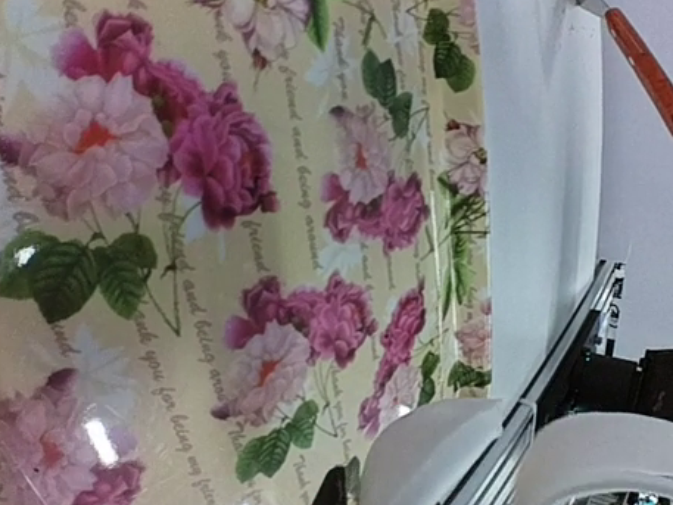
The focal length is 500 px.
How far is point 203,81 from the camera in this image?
0.112 m

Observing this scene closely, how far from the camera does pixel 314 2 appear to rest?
0.134 metres

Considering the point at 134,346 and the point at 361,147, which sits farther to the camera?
the point at 361,147

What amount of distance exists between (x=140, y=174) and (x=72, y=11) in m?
0.038

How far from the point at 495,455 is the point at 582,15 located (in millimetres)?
382

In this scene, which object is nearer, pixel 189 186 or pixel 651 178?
pixel 189 186

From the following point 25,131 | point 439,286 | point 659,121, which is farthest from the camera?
point 659,121

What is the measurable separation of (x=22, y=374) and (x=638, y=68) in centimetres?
36.4

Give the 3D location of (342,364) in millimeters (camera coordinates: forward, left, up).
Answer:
(171, -2, -39)

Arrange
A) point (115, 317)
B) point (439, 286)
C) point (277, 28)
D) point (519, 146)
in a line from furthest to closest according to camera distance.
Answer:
point (519, 146) > point (439, 286) > point (277, 28) > point (115, 317)

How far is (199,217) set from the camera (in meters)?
0.117

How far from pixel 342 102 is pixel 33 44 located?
93mm

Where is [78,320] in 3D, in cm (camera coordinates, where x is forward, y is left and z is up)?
(9.8, 5.5, -1.5)

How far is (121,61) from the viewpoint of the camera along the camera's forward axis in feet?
0.311

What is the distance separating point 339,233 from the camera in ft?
0.519

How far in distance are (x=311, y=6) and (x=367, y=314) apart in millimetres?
105

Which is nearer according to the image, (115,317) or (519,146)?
(115,317)

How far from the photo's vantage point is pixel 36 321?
0.090m

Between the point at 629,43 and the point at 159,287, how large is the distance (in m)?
0.336

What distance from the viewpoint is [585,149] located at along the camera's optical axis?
0.422 meters

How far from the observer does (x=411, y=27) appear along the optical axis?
0.175 meters

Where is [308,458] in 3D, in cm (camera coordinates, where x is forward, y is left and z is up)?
(16.4, 1.0, -7.1)

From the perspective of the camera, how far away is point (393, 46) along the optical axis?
16.7cm
